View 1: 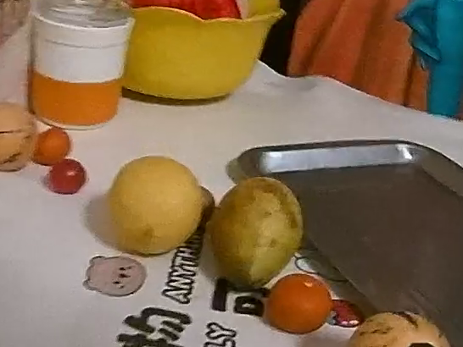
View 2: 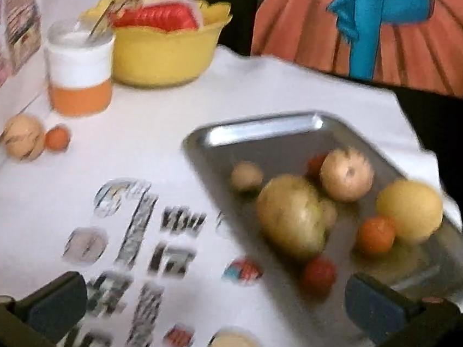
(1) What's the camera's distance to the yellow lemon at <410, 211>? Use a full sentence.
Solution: From the lens, the yellow lemon at <410, 211> is about 32.5 centimetres away.
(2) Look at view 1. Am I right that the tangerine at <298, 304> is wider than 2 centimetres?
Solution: Yes
